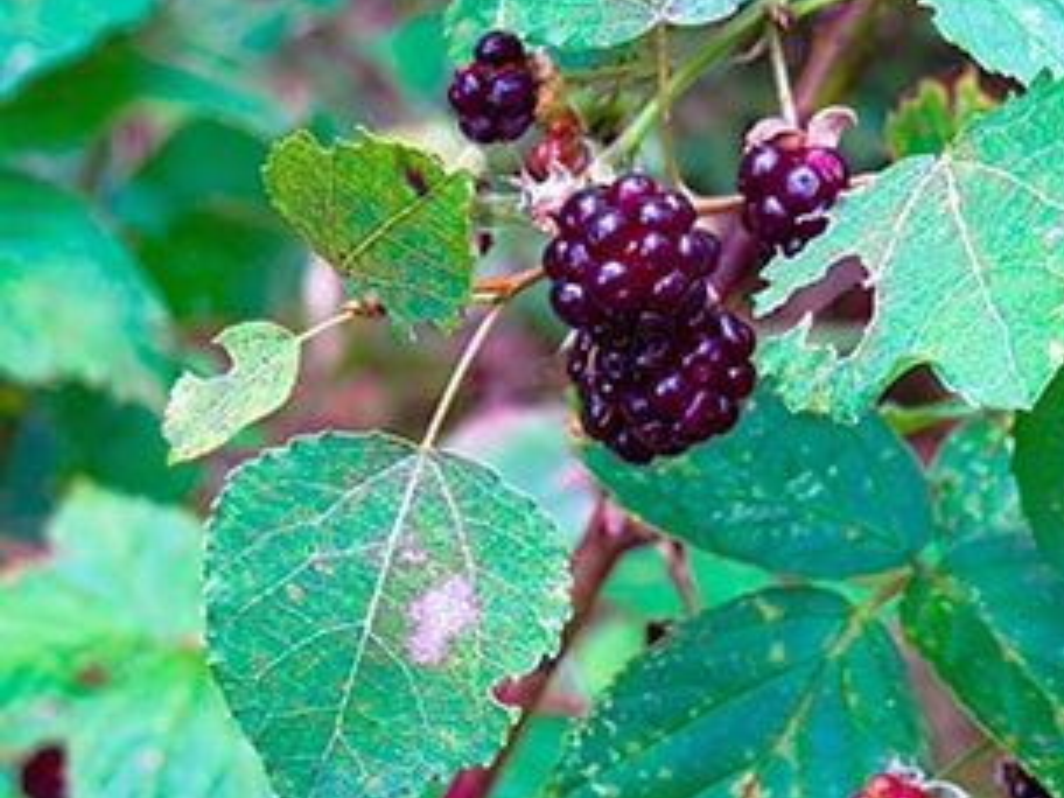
depth order the dark purple berry near (789,194) vs pixel (771,649) - farther:
pixel (771,649)
nearer of pixel (281,610) and pixel (775,642):
pixel (281,610)
the dark purple berry near (789,194) ↔ pixel (775,642) distance (millimetres):
79
camera-to-pixel (1013,260) distance (millimetres):
300
